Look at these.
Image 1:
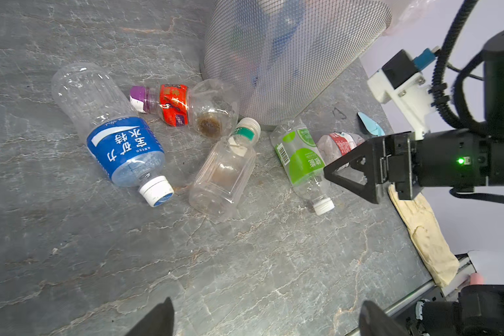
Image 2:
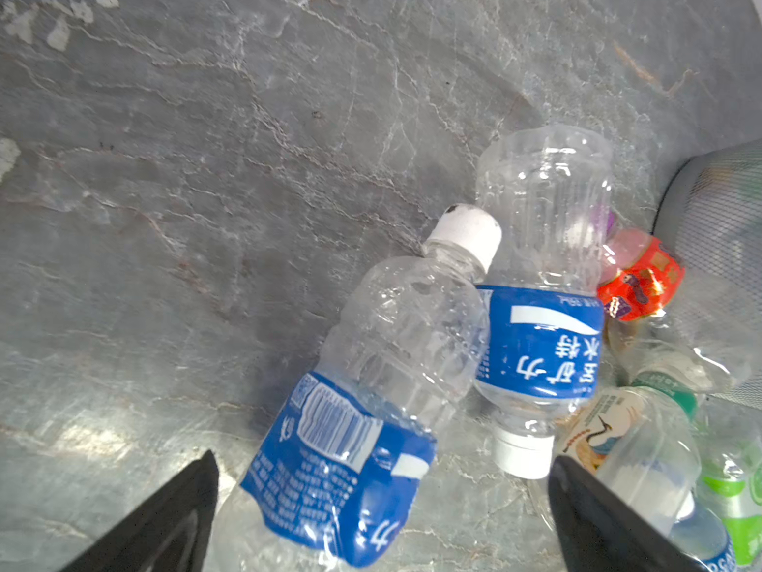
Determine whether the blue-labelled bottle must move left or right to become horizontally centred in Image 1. Right.
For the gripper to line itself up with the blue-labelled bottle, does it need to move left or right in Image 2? Right.
